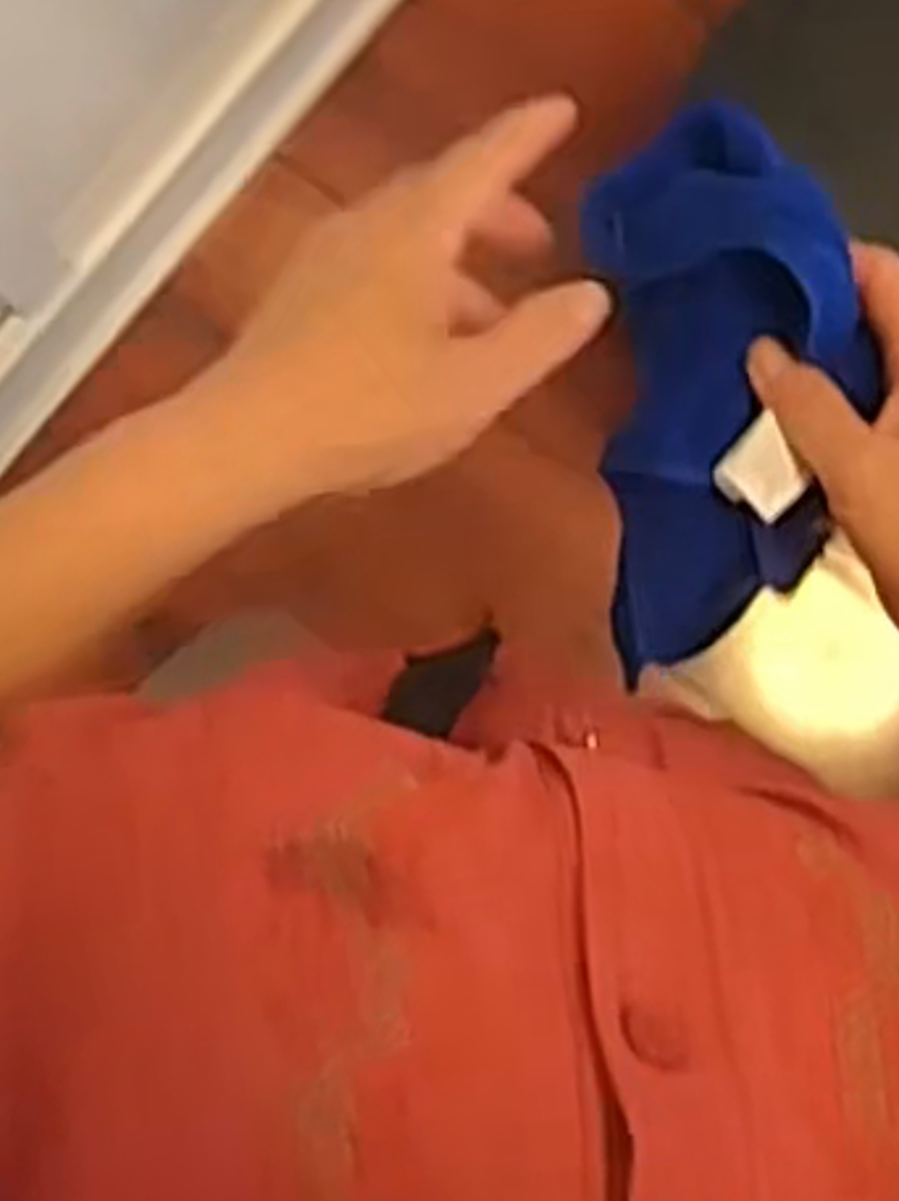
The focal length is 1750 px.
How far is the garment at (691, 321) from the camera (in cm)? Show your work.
Endpoints: (680, 108), (721, 638)
Actual size ≈ 17.2 cm
Size in the image = √((721 - 680)² + (638 - 108)²) = 532 px
Depth = focal length · actual size / size in the image = 1750 · 17.2 / 532 = 56.6 cm
